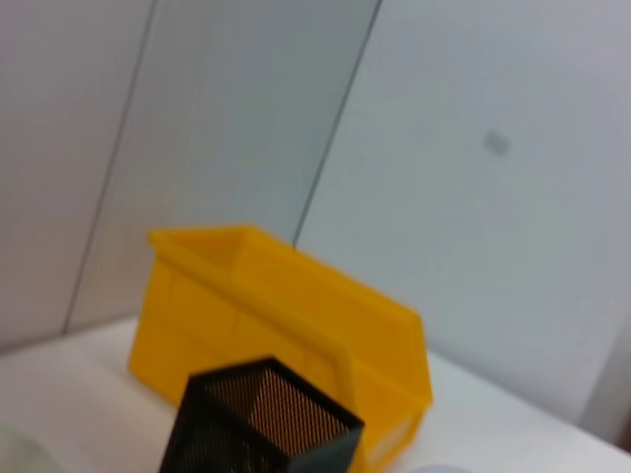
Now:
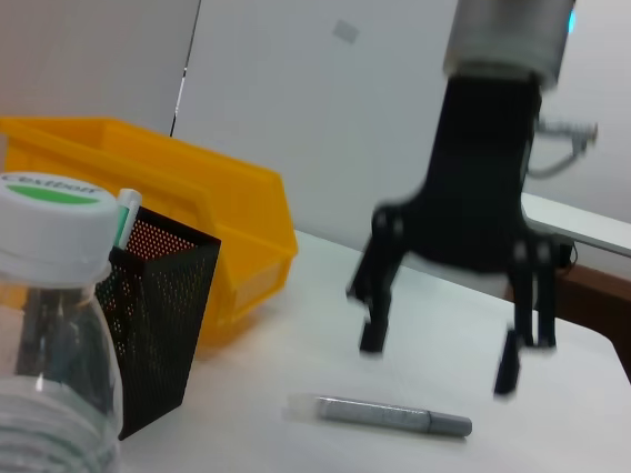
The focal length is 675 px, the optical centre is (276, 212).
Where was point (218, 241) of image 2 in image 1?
[361, 422]
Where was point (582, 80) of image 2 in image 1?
out of view
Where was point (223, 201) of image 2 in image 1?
[357, 333]
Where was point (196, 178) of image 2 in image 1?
[330, 303]
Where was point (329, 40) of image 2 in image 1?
[478, 152]
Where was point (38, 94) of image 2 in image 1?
[184, 194]
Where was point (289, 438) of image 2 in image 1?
out of view
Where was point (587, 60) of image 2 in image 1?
out of view
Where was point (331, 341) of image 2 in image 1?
out of view
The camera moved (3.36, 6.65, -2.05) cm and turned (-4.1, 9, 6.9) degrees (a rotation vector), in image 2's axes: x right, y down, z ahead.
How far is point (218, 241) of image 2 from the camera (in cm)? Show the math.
In image 1: (361, 422)
Lens distortion: small
Corrected for the turn = (361, 422) rotated by (4.1, -9, -6.9) degrees = (275, 363)
Disparity in y = 363 − 241 = 122 px
Pixels from centre = 363 − 212 = 151 px
Depth = (focal length × move down − pixels from centre × move ahead) ÷ disparity = (675 × 6.65 − 151 × (-2.05)) ÷ 122 = (4488.75 − (-309.55)) ÷ 122 = 4798.3 ÷ 122 = 39.3 cm
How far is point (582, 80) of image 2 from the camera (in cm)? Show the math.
In image 1: out of view, so can't triangulate
Depth by eye ≈ 245.4 cm
